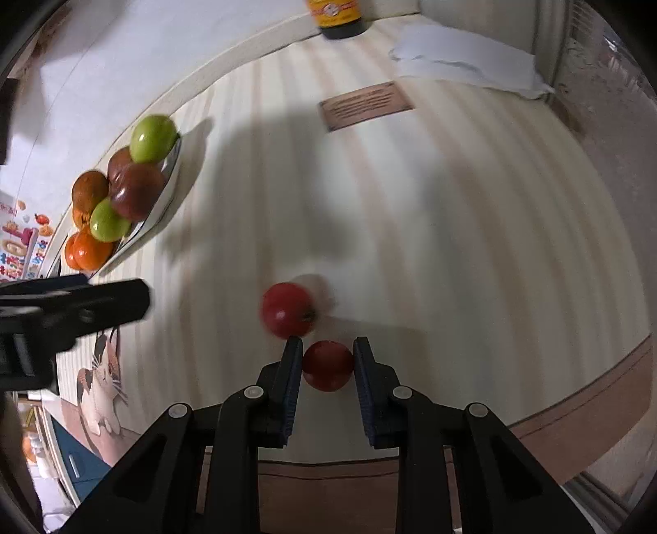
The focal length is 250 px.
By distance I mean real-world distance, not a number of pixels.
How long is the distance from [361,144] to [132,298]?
171 mm

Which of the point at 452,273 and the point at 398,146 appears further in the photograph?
the point at 398,146

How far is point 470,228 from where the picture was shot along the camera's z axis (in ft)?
0.420

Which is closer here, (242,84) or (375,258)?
(375,258)

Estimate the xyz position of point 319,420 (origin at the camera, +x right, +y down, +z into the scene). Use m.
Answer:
(-0.004, 0.082, 0.131)

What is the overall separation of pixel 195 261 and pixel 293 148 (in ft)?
0.401

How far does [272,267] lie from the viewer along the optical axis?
0.535ft

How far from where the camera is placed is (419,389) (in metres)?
0.118

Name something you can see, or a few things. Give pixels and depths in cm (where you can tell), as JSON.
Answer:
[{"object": "white cloth", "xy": [468, 57]}, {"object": "small red fruit", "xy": [327, 365], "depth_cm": 11.3}, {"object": "dark bottle", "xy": [338, 18]}, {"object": "brown card", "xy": [365, 104], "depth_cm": 17.3}]

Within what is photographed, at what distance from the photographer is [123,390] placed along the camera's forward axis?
0.643 ft

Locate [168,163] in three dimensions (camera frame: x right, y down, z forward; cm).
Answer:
(-17.0, -12.4, 21.4)

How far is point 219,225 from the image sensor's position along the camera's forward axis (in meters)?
0.189

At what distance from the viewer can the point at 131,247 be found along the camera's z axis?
0.778ft

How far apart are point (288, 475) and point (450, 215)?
0.190 m

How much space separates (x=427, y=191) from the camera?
5.56 inches

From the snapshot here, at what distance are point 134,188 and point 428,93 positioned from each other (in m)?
0.275

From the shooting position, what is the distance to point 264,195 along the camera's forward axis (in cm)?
18.1

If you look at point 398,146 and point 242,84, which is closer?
point 398,146
